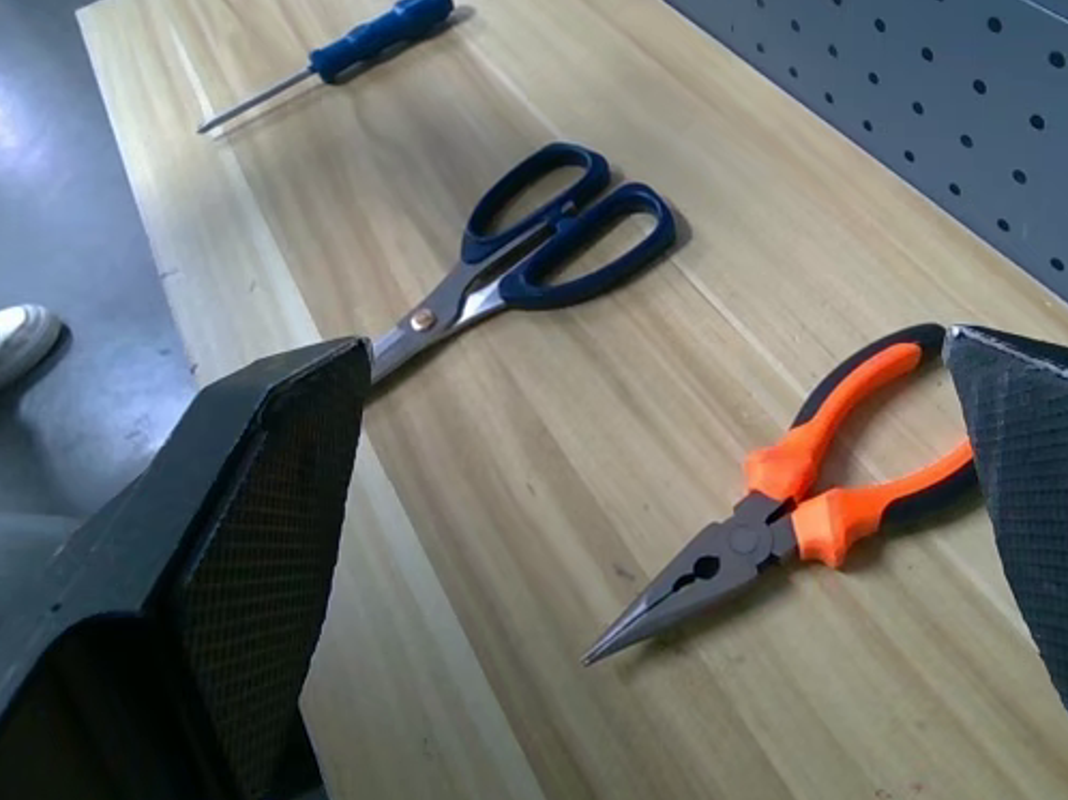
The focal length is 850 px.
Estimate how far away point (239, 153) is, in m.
0.438
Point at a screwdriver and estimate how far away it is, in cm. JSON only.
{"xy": [410, 20], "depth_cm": 46.5}
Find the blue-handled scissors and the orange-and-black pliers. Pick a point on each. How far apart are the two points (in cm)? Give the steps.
Blue-handled scissors: pixel (500, 275), depth ≈ 35.0 cm
Orange-and-black pliers: pixel (777, 524), depth ≈ 25.3 cm
Offset in the image plane ≈ 12.0 cm
Depth offset = 35.0 − 25.3 = 9.7 cm
Total distance = √(offset in the image plane² + depth offset²) = √(12.0² + 9.7²) = 15.4 cm
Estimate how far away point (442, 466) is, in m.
0.301
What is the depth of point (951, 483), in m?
0.252
